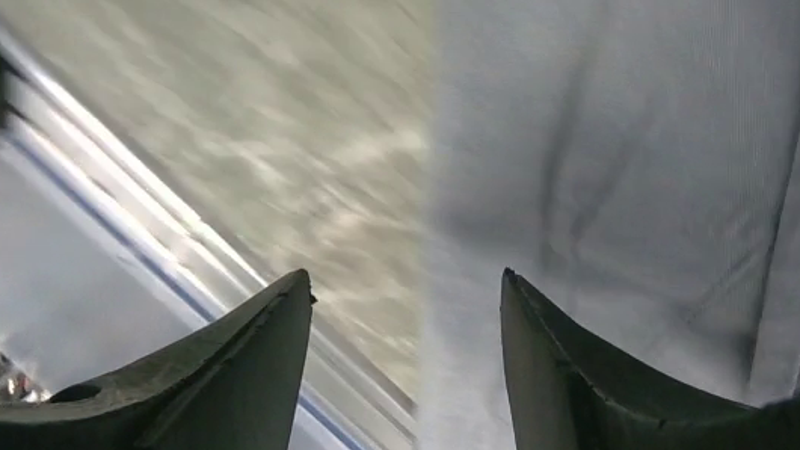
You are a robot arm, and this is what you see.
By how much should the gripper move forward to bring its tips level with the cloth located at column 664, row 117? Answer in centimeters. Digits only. 1.8
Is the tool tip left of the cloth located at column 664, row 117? Yes
